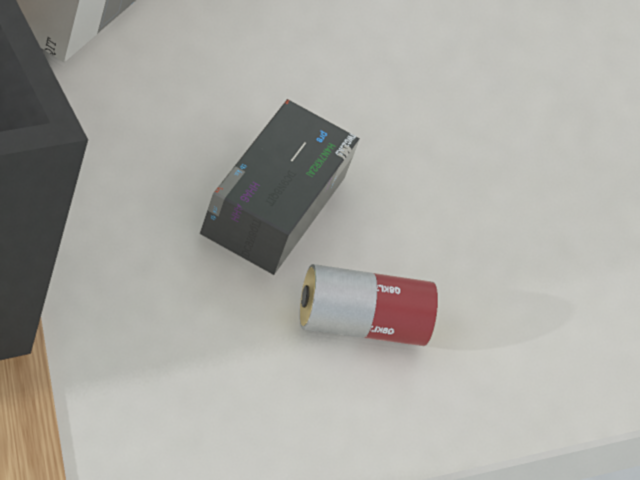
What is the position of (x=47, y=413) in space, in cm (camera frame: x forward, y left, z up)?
(89.4, 10.1, -6.4)

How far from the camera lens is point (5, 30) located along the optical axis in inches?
33.32

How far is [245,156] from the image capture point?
97.1 cm

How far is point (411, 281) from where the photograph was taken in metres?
0.952

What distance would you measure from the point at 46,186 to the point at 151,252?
133 millimetres

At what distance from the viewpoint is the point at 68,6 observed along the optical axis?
991mm

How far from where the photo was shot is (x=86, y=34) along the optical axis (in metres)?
1.017

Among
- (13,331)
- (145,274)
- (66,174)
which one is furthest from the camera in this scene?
(145,274)

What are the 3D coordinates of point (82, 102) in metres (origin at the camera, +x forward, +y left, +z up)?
(1.005, 0.099, 0.057)

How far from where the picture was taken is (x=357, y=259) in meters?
0.987

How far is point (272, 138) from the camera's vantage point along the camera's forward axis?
0.982m

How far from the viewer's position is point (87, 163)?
0.983 meters

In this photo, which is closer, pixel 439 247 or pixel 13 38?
pixel 13 38

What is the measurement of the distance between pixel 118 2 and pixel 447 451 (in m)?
0.247

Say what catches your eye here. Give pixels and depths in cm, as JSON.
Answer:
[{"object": "box", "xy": [279, 186], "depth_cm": 96.5}]

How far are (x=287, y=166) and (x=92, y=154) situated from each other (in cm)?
8.1

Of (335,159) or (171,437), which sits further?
(335,159)

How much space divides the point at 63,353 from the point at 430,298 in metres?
0.145
